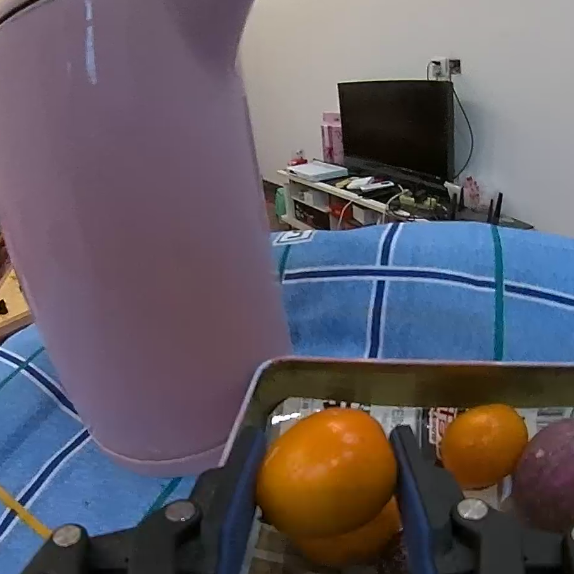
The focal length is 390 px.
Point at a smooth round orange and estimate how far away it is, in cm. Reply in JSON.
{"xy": [328, 476], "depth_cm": 9.1}
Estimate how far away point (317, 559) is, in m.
0.13
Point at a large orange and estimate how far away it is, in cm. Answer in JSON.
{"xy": [360, 544], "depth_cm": 12.0}
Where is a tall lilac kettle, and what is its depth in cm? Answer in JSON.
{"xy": [116, 135], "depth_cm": 10.0}
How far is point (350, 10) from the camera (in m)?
1.60
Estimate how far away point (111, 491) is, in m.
0.17
